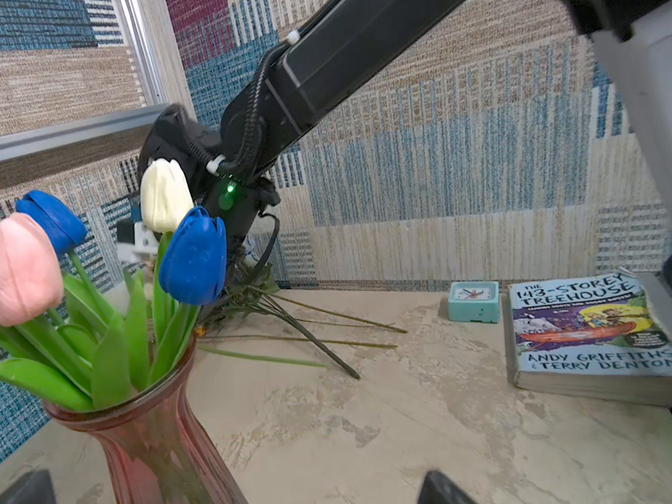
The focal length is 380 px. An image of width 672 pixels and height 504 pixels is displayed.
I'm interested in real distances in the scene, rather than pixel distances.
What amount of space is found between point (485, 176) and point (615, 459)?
388mm

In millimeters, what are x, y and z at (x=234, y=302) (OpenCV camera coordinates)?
(-187, 85, 675)

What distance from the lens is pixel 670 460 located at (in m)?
0.391

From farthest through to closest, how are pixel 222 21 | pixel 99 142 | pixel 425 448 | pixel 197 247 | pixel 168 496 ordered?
1. pixel 222 21
2. pixel 99 142
3. pixel 425 448
4. pixel 168 496
5. pixel 197 247

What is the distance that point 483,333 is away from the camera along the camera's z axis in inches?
22.67

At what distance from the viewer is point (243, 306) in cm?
67.2

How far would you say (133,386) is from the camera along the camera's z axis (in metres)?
0.183

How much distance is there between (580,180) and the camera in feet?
2.105

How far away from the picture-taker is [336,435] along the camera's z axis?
432 millimetres

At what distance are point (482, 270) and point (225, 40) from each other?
1.936 feet

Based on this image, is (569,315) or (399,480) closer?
(399,480)

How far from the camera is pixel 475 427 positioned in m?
0.432

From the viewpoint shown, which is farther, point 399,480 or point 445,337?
point 445,337

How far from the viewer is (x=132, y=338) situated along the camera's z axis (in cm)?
18.5

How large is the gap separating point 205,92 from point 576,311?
68.1 centimetres

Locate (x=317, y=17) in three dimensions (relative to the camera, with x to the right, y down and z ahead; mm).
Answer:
(-18, -172, 317)

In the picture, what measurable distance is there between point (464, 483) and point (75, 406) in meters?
0.340

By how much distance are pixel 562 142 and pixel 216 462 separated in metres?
0.597

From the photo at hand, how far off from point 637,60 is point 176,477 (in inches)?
14.22

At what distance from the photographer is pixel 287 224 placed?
80.1 centimetres

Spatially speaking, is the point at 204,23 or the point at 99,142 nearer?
the point at 99,142

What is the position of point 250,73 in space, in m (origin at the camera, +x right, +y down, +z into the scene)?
(-0.161, -0.307, 0.704)

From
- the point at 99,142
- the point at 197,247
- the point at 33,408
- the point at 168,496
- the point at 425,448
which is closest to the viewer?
the point at 197,247
